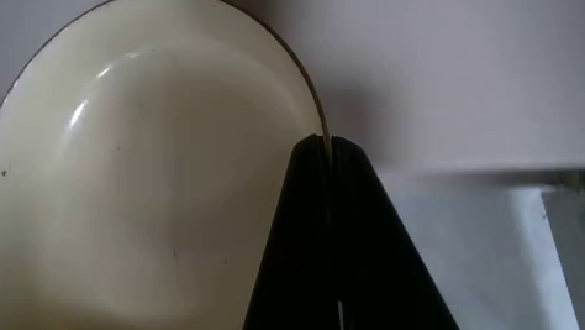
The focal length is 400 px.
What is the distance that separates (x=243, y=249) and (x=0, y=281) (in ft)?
0.326

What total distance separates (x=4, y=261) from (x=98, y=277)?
3.7cm

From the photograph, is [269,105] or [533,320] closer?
[269,105]

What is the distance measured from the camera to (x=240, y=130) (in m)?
0.175

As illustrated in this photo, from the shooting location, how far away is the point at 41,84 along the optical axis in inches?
7.11

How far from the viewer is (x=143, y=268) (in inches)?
7.17

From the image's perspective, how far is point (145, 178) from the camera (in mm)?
187

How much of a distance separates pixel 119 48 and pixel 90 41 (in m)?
0.012

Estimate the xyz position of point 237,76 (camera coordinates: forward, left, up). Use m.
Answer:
(0.171, 0.023, 0.038)

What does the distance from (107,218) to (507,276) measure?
50.1cm

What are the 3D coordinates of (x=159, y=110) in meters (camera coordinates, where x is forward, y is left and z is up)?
(0.183, 0.060, 0.025)

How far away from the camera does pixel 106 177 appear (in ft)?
0.620

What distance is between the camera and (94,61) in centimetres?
18.2

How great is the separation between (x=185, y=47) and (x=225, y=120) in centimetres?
3.6

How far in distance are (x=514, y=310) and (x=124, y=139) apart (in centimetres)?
52.3

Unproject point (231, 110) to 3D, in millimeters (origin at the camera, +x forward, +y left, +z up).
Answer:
(175, 26, 24)

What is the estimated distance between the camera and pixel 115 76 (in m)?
0.185

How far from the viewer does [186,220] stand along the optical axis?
0.182 metres

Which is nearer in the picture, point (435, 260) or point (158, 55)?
point (158, 55)

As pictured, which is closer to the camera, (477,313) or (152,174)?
(152,174)

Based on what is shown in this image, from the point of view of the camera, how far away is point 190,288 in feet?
0.580
